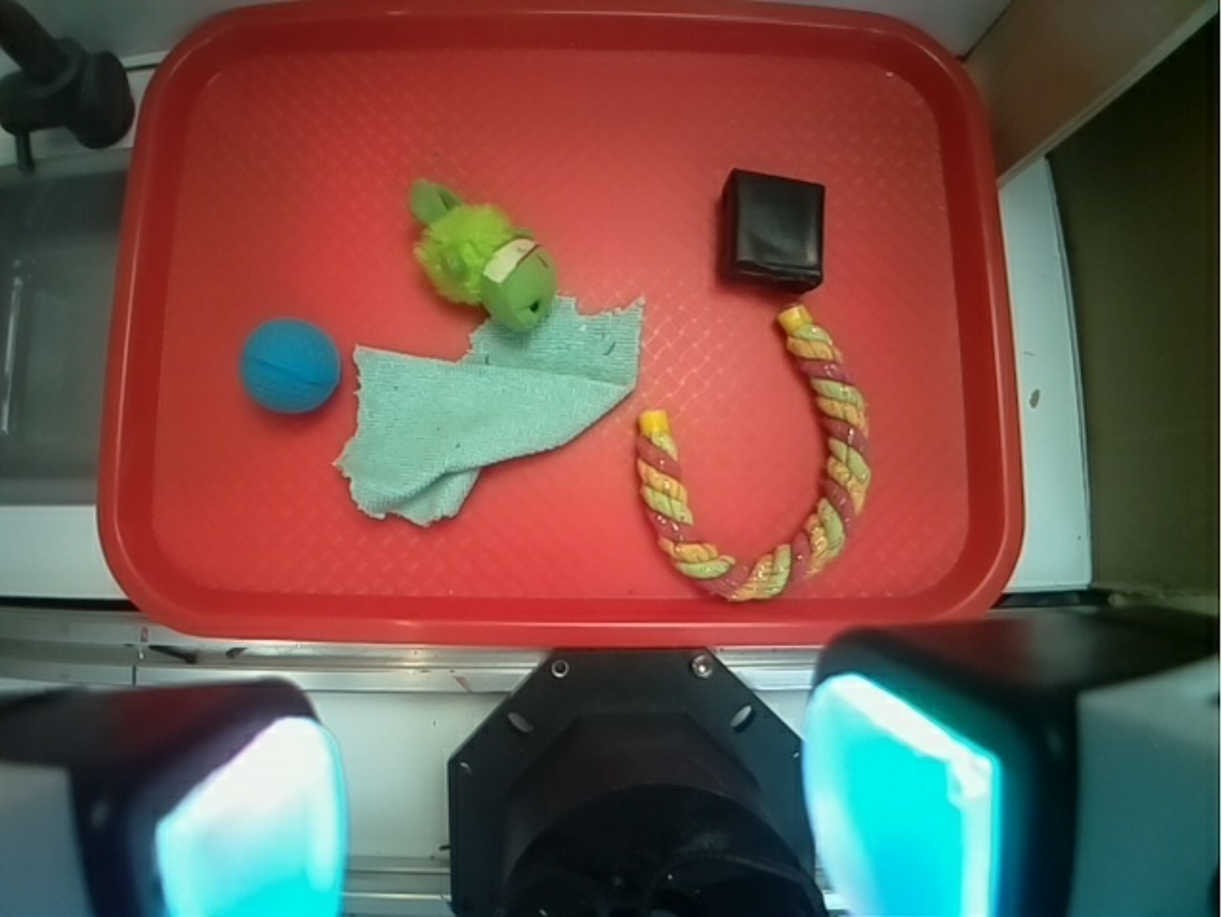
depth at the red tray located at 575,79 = 29.0 centimetres
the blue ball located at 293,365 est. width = 3.9 centimetres
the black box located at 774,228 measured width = 4.3 centimetres
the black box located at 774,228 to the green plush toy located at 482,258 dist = 12.3 centimetres
